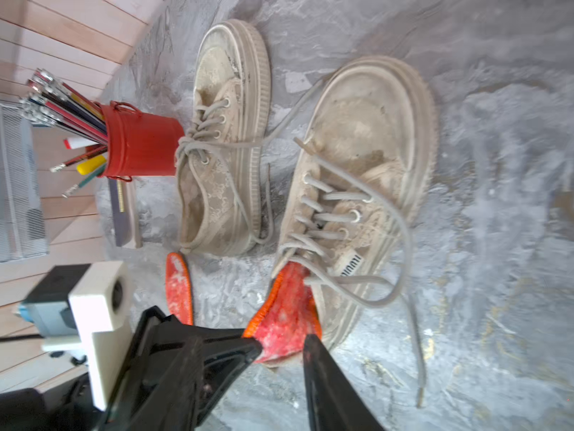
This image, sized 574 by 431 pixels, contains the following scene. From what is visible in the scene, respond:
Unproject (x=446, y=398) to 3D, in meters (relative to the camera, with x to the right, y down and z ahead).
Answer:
(0.129, 0.140, 0.220)

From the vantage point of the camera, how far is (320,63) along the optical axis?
244 millimetres

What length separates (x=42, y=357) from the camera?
55.3 cm

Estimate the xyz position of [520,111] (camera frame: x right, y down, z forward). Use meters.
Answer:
(0.149, -0.063, 0.179)

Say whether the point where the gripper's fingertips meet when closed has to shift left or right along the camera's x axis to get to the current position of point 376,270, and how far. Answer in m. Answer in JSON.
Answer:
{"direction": "right", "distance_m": 0.080}

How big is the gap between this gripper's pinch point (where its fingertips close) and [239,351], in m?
0.093

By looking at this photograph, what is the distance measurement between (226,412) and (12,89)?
812mm

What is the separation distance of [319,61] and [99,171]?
323 mm

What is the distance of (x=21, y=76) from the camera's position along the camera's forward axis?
463 millimetres

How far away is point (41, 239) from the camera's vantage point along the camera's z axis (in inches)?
19.03

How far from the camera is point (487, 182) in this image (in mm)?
191

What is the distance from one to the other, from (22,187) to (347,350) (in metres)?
0.727

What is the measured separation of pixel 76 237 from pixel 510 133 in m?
0.889

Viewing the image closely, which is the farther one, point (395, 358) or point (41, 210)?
point (41, 210)

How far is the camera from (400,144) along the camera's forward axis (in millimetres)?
173

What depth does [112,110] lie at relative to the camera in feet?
0.968

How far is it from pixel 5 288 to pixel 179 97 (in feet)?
2.100

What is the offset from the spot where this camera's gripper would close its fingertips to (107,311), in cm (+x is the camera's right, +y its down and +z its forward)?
(-9.1, 0.2, 3.1)

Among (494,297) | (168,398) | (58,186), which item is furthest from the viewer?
(58,186)

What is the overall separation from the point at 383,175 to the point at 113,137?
31.8 cm

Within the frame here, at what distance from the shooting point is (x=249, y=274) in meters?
0.328

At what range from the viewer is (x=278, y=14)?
0.860 ft

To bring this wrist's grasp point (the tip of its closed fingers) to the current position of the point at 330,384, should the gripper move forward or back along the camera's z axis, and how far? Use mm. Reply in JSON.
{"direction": "back", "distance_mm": 21}

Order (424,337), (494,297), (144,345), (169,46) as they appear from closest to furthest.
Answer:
(144,345), (494,297), (424,337), (169,46)

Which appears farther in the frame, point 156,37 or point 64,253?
point 64,253

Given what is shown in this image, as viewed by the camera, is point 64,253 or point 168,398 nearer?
point 168,398

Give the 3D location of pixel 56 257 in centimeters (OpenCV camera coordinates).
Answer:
(-63.9, 11.0, 58.6)
